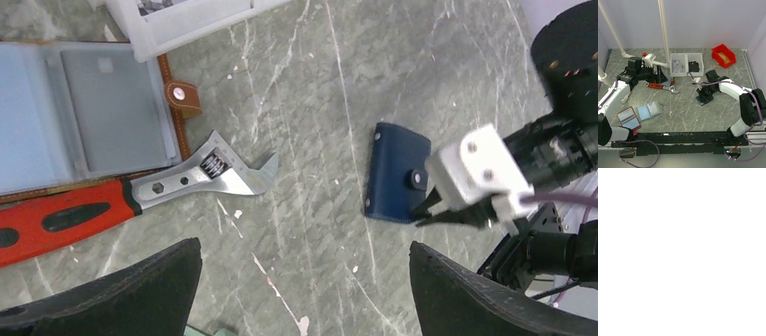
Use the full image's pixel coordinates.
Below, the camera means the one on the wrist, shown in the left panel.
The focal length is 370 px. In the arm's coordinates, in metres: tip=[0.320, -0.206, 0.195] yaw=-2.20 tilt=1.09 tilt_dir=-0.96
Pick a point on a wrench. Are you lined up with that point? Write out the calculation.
Wrench: at (130, 199)
Going straight down, the gripper lands at: (195, 245)
Offset right in the picture ~ -0.053 m
Offset up in the picture ~ 0.033 m
Picture right, in the arm's axes = (cos(yaw), sin(yaw)) = (cos(-2.20), sin(-2.20)) = (-0.589, -0.808)
Picture up, in the arm's axes = (-sin(yaw), cos(yaw)) = (0.808, -0.589)
Move = offset right * picture right + offset up * picture up = -0.053 * (-0.589, -0.808) + 0.033 * (0.808, -0.589) = (0.058, 0.023) m
Goal = tip + move = (0.320, -0.206) + (0.058, 0.023) = (0.378, -0.183) m
Length of the move = sqrt(0.058**2 + 0.023**2) = 0.062 m
Lined up (within 0.02 m)? 0.062 >= 0.02, so no
